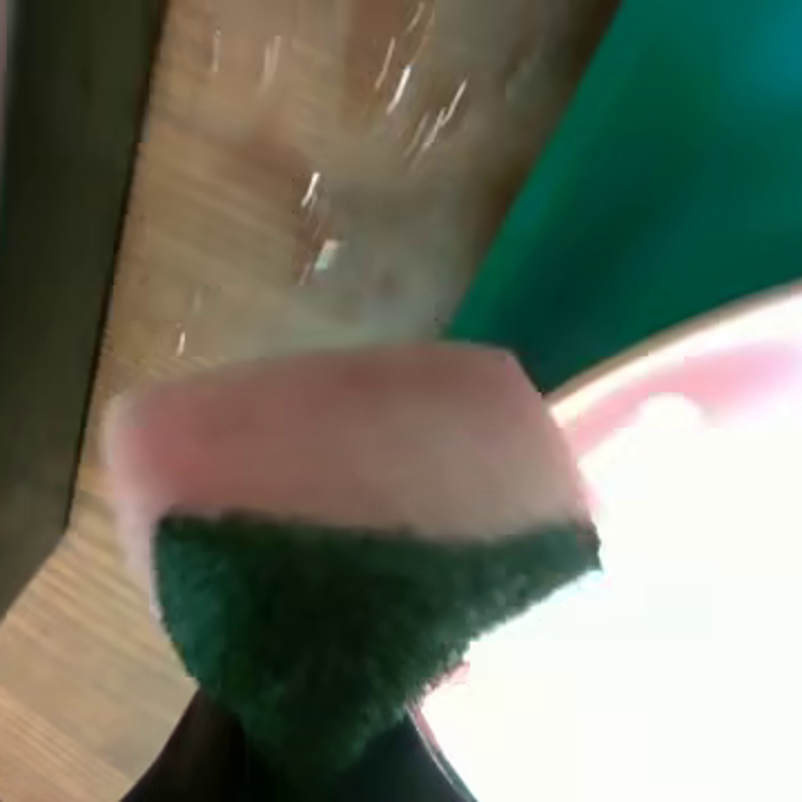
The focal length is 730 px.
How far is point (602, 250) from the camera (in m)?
0.107
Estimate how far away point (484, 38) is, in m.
0.103
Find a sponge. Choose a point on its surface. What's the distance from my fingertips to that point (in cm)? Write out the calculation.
Where the fingertips would meet: pixel (288, 659), depth ≈ 9.5 cm
Sponge: pixel (353, 515), depth ≈ 7.4 cm
Forward = object depth - fingertip depth = 7.4 - 9.5 = -2.1 cm
Right of the fingertips ≈ 0.7 cm
Down from the fingertips ≈ -2.2 cm
Total distance = √(forward² + right² + down²) = √((-2.1)² + 0.7² + (-2.2)²) = 3.1 cm
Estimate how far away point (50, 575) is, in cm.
20.6
